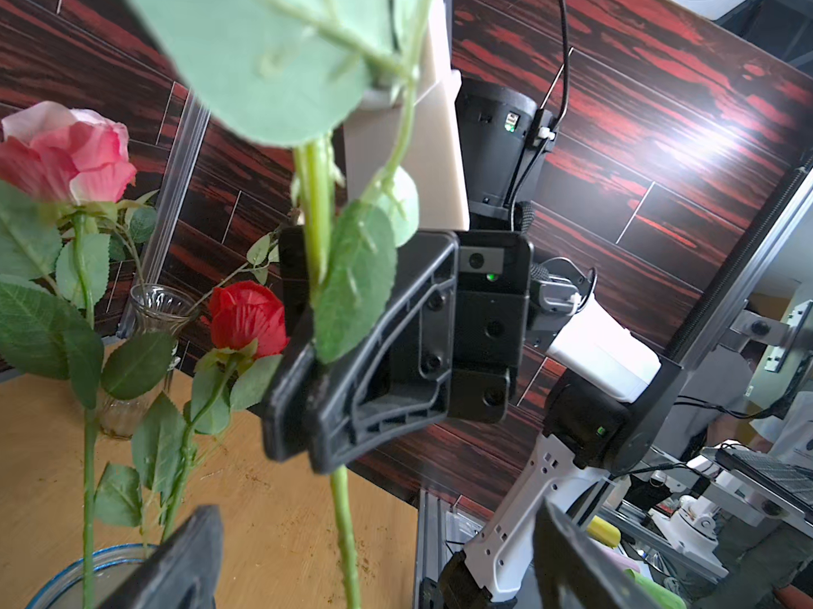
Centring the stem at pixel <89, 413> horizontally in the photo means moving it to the right.
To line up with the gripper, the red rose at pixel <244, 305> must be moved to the right in this image.
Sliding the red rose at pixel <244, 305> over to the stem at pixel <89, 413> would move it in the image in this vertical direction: down.
